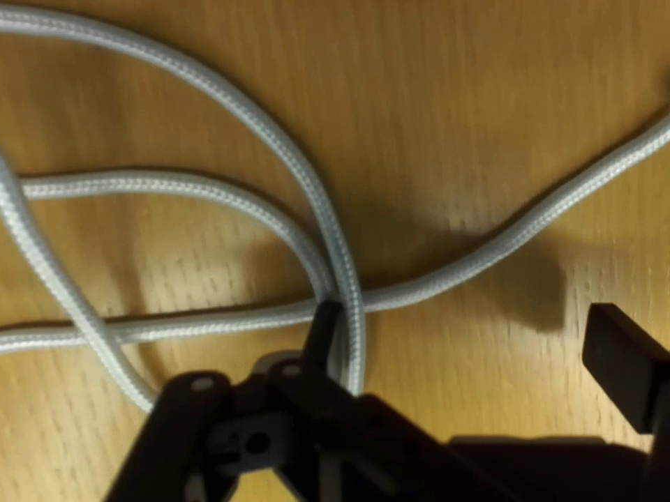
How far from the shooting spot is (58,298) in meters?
0.15

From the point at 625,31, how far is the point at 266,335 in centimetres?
14.7

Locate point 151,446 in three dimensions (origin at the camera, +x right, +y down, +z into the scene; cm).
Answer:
(-3.2, 3.5, 9.4)

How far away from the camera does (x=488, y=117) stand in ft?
0.51

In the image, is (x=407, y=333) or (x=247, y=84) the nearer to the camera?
(x=247, y=84)

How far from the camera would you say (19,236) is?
14.7 centimetres

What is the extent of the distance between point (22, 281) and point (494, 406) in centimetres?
15.8

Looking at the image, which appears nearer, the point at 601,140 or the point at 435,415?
the point at 601,140

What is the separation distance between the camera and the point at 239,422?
0.11 metres

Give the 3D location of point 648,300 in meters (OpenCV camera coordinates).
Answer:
(0.110, 0.017, 0.172)

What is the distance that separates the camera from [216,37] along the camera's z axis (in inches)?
5.82

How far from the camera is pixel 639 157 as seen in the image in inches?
6.14

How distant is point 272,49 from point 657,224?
0.14m

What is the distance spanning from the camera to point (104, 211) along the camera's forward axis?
0.16 meters

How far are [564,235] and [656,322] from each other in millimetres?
49

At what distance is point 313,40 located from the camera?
5.86 inches
